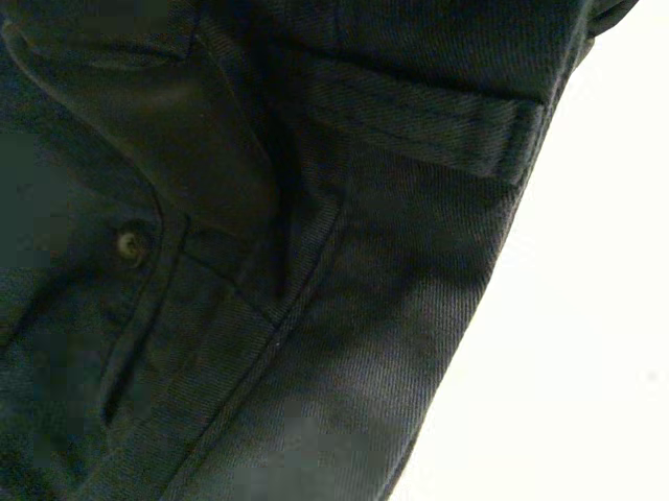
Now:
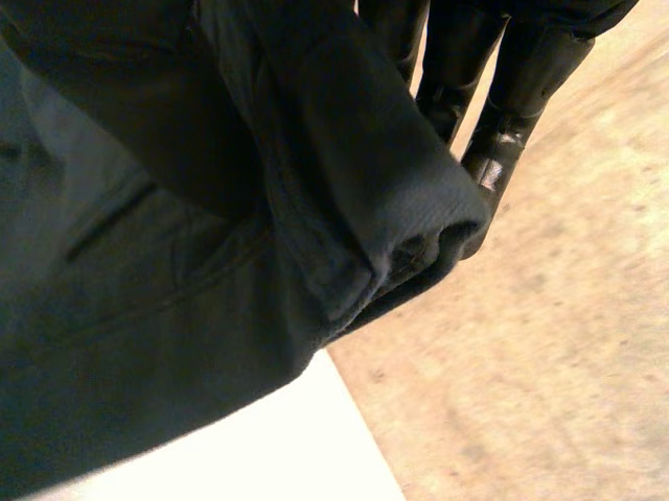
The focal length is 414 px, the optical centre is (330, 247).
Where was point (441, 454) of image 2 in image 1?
out of view
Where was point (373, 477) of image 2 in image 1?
out of view
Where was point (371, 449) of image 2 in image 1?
out of view
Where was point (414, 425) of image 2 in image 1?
out of view
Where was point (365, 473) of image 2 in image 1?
out of view
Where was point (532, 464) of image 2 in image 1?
out of view
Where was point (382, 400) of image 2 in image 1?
out of view
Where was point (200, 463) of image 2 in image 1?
out of view
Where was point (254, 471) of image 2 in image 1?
out of view
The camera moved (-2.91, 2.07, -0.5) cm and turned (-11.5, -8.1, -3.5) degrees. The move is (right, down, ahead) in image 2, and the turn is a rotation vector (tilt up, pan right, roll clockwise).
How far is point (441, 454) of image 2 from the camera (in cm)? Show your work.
Match in image 1: out of view, so can't triangulate
Depth ~ 71.1 cm
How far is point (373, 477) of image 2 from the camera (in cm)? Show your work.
Match in image 1: out of view, so can't triangulate
Depth ~ 69.6 cm
